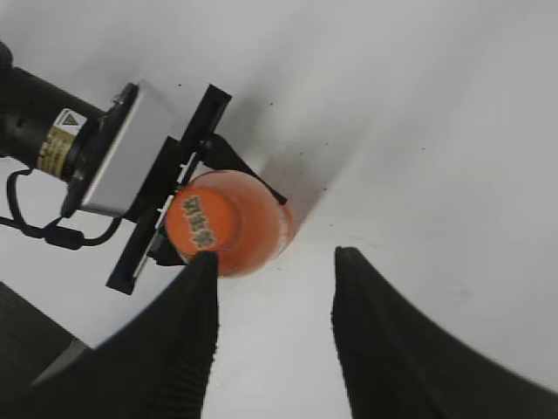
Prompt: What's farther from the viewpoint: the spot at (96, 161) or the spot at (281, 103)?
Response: The spot at (281, 103) is further.

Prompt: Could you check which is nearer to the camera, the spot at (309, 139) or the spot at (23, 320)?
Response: The closer one is the spot at (309, 139).

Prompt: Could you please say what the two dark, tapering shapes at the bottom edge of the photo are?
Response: They appear to be the fingers of the gripper that the camera is mounted on.

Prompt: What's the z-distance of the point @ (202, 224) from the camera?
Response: Maybe 17.3 centimetres.

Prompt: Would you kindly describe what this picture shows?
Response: A rounded orange object is next to black and silver mechanical equipment with a cable, over a pale surface, with two dark gripper fingers reaching in from the bottom edge.

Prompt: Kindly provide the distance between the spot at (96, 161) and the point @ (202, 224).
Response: roughly 8.1 centimetres

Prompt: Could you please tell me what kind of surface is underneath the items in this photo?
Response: The items are above a plain, pale white or grey surface.

